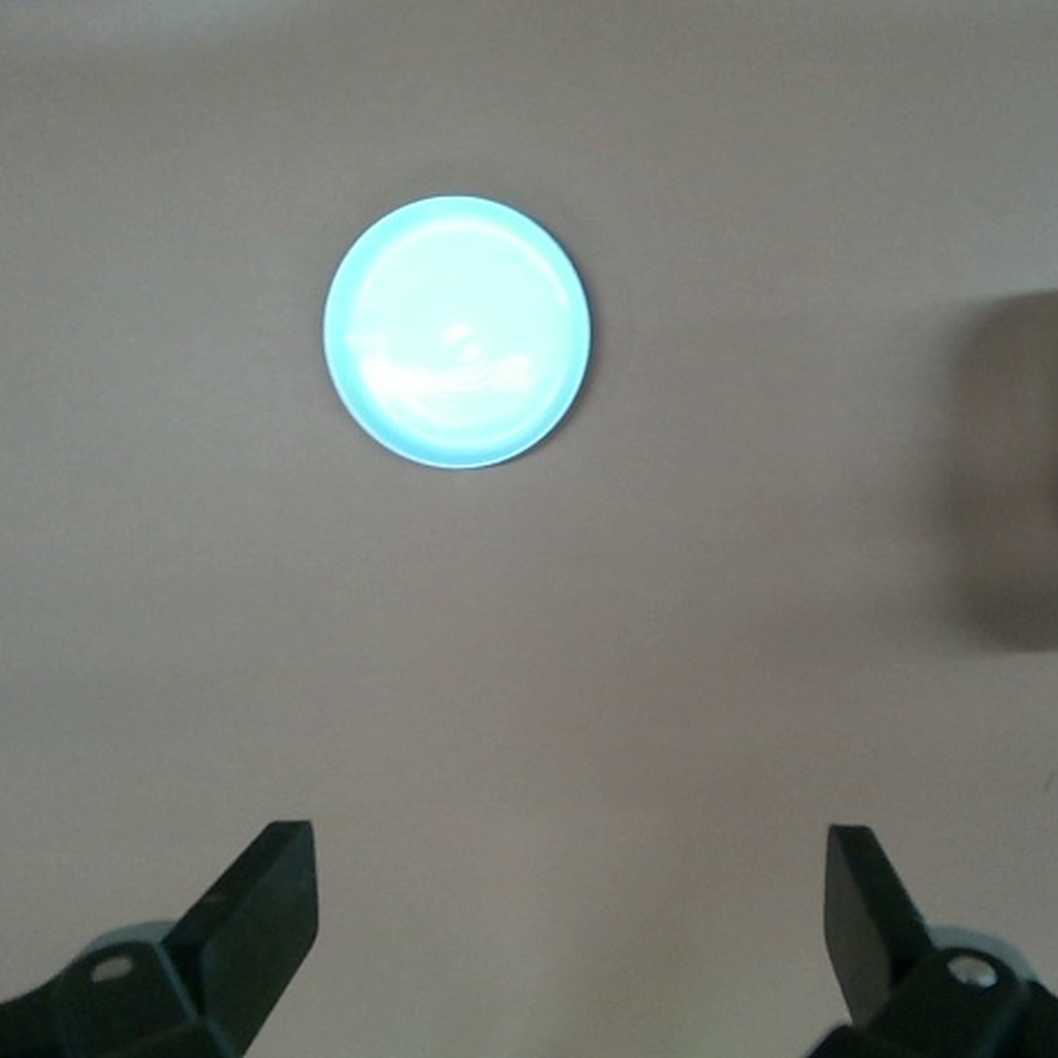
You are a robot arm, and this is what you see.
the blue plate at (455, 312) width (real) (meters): 0.187
